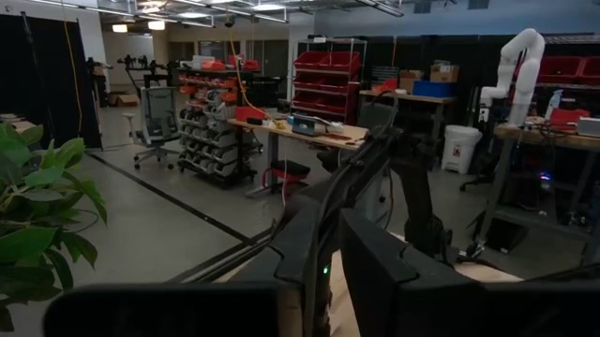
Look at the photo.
Operator: Is the green leaf at (25, 242) right of the gripper or left of it?
Robot: Left.
Operator: Distance the end effector must still advance to come level with the green leaf at (25, 242)? No need to be exact.
Robot: Approximately 9 centimeters.
Operator: Seen from my wrist camera, is the green leaf at (25, 242) above or below my line, and how far? No need to be exact.
Robot: 7 centimeters down.
